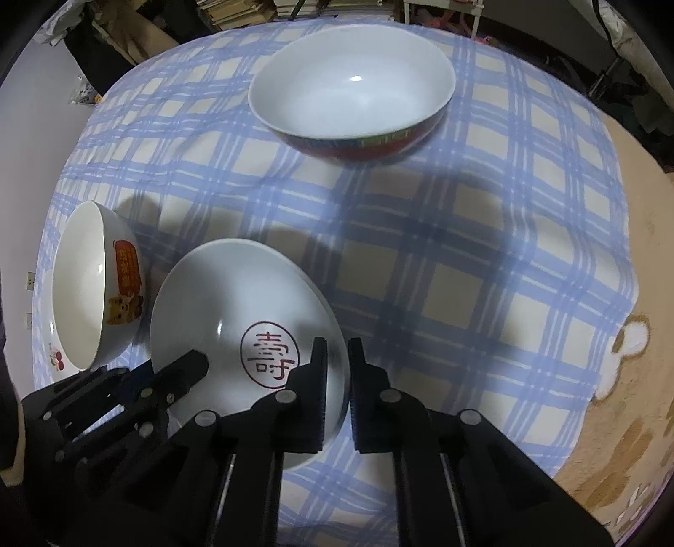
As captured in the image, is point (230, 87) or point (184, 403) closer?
point (184, 403)

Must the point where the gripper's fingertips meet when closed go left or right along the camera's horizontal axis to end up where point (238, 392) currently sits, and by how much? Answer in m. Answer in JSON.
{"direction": "left", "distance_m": 0.058}

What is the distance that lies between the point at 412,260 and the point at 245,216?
97 millimetres

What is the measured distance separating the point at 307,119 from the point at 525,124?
0.486 ft

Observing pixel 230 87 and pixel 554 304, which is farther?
pixel 230 87

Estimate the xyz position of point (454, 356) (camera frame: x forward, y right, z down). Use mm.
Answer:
(117, 59, 39)

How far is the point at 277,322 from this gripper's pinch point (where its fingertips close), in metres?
0.035

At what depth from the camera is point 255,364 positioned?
0.135m

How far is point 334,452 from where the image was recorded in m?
0.128

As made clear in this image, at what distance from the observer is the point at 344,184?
13.3 cm

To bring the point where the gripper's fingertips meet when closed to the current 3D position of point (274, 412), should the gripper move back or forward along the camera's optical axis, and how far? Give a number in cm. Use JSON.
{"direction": "back", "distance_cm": 6.3}

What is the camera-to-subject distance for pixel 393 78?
129 millimetres

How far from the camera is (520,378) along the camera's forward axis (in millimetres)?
108

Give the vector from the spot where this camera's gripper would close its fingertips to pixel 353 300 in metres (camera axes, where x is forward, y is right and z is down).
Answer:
(0.000, 0.007, -0.026)

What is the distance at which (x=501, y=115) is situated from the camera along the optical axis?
0.120m

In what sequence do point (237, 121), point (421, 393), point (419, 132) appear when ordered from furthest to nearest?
point (237, 121)
point (421, 393)
point (419, 132)

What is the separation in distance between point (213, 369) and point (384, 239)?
0.120 meters

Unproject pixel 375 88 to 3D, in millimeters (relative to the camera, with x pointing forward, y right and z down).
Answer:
(137, 25, -125)

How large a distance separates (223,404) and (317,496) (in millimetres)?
88

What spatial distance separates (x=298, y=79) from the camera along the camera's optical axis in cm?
12.9

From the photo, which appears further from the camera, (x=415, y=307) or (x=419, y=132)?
(x=415, y=307)

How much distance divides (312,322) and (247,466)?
0.082 metres

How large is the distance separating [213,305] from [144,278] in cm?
7.5

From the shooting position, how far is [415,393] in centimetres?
12.0

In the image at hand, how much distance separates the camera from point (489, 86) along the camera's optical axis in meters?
0.124

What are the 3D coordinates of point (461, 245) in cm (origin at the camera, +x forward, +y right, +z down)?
(11.8, 6.2, -1.7)

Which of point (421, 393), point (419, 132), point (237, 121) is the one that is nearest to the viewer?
point (419, 132)
